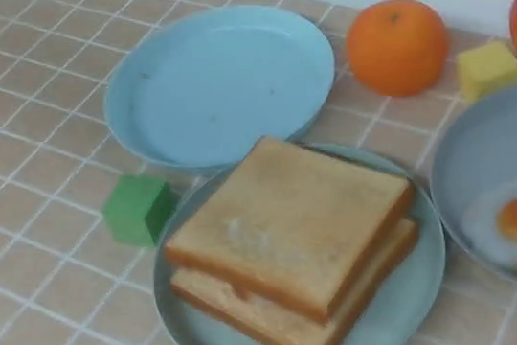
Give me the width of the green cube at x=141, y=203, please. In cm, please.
4.2 centimetres

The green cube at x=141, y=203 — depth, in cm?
58.7 centimetres

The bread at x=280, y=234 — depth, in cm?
53.0 centimetres

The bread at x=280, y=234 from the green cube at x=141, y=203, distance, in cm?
11.0 centimetres

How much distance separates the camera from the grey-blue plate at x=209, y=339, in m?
0.535 metres

